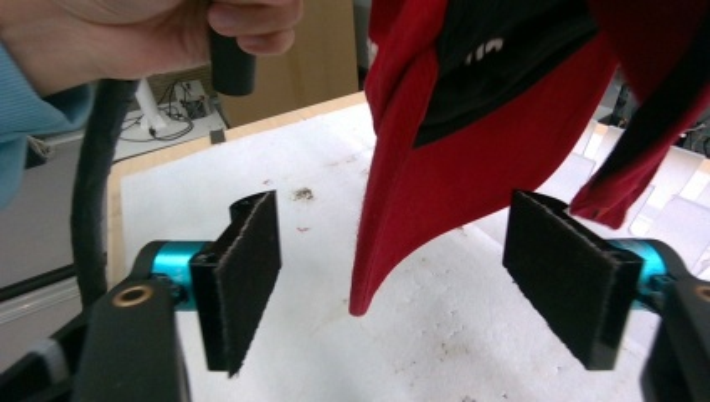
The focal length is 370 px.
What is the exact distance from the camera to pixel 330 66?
1949 millimetres

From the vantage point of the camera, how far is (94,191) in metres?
0.207

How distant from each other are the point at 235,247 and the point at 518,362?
0.653ft

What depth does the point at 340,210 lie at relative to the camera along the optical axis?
34.7cm

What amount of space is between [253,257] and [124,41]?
138 mm

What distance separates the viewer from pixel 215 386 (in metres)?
0.215

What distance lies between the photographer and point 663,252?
76 millimetres

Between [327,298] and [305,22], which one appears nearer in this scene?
[327,298]

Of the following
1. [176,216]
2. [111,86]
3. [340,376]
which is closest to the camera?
[111,86]

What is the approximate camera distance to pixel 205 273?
7.0cm

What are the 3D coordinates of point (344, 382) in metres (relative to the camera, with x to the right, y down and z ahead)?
(-0.006, 0.106, 0.211)

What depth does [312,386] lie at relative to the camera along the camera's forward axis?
0.211m

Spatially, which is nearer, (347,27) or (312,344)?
(312,344)

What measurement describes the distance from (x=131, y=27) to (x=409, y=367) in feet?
0.743

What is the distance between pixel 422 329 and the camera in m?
0.235

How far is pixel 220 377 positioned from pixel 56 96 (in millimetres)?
179

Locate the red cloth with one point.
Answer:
(434, 193)

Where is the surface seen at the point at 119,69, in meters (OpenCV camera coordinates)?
(-0.112, -0.062, 0.172)
